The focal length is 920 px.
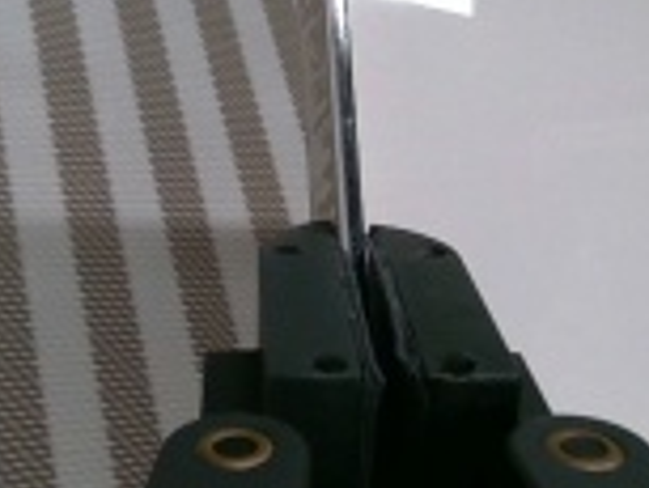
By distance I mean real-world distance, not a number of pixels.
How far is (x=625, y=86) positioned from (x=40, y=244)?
4.72 inches

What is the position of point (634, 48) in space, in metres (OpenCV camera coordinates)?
(0.059, -0.037, 0.179)

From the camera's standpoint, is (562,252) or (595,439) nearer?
(595,439)

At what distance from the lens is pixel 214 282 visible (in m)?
0.207

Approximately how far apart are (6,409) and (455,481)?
11.6 cm

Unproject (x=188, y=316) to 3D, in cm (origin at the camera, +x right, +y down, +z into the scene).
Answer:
(-3.0, 1.6, 19.9)

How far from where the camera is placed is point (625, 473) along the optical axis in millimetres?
69

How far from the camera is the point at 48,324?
7.16 inches

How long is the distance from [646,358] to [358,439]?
0.354 feet

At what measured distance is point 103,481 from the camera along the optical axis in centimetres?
17.3

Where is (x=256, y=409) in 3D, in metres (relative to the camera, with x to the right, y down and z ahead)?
(-0.006, 0.014, 0.079)

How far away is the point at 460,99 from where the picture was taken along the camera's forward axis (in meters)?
0.152

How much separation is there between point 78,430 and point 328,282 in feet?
0.338

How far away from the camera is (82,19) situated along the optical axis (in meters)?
0.222

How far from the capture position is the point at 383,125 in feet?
0.462

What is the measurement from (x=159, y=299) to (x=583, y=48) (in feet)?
0.326

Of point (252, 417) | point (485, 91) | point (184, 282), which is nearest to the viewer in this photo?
point (252, 417)

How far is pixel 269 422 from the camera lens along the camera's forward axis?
0.072 metres

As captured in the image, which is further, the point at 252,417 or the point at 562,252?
the point at 562,252

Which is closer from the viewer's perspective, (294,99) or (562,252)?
(562,252)

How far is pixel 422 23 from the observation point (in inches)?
5.98

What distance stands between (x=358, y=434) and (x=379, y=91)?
0.078 metres

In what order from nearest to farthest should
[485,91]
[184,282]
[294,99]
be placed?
[485,91]
[184,282]
[294,99]
